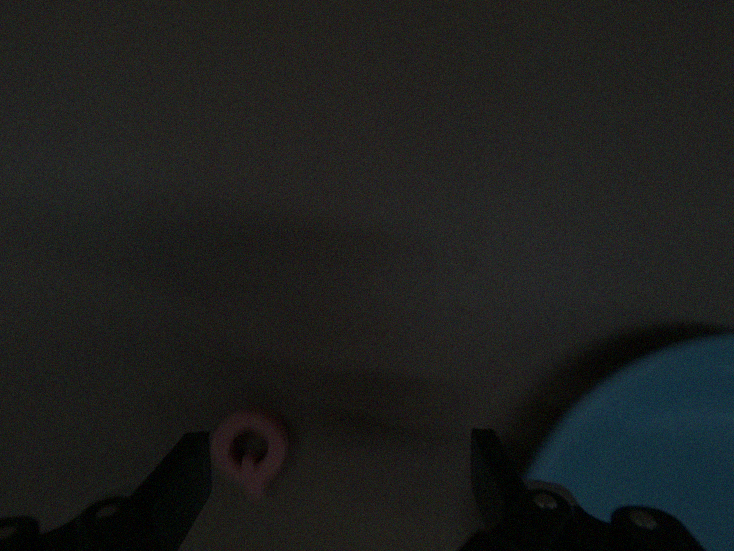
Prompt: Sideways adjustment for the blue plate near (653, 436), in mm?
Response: right: 135

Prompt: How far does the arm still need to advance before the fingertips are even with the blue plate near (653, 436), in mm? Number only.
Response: 26

